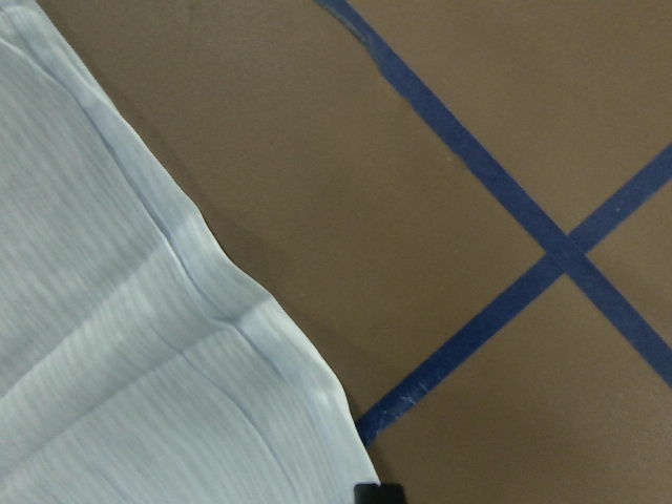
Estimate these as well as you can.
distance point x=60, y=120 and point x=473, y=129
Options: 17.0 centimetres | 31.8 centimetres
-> 17.0 centimetres
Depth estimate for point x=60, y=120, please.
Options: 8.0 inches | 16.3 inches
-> 8.0 inches
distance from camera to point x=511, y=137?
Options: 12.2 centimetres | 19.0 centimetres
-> 19.0 centimetres
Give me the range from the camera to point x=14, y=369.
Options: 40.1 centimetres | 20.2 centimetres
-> 20.2 centimetres
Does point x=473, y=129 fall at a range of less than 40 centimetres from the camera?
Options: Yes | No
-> Yes
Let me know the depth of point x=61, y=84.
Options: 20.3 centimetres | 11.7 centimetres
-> 20.3 centimetres
